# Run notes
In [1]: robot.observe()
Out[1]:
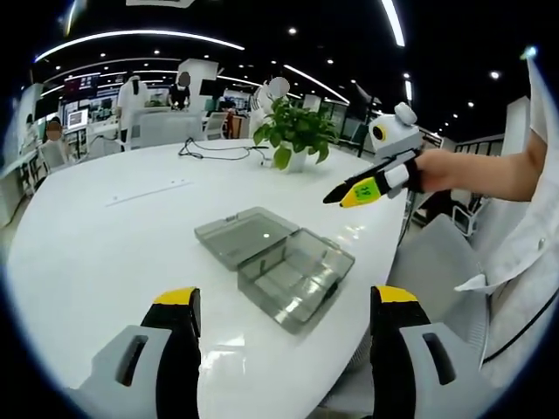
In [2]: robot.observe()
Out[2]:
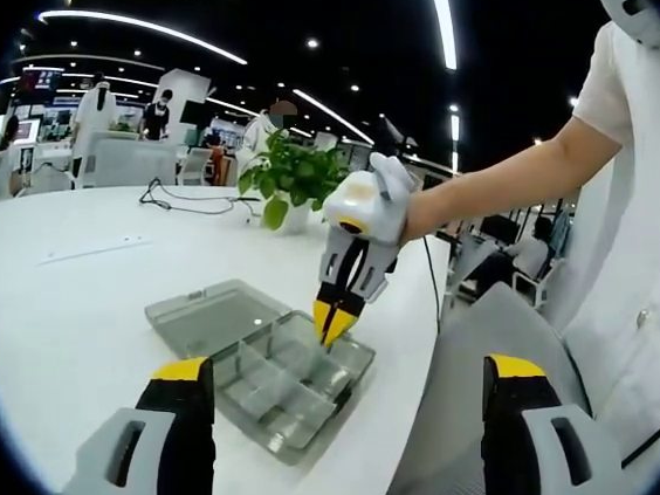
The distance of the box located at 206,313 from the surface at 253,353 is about 10.8 cm.
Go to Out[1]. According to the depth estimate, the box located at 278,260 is 30.6 cm from the camera.
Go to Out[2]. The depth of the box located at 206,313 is 27.4 cm.
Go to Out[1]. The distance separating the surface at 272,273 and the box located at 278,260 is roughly 2.7 cm.
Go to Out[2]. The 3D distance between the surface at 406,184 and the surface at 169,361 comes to 30.1 cm.
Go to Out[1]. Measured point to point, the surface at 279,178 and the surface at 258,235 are 38.9 cm apart.
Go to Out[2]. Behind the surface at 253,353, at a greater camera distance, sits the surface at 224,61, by 334.9 cm.
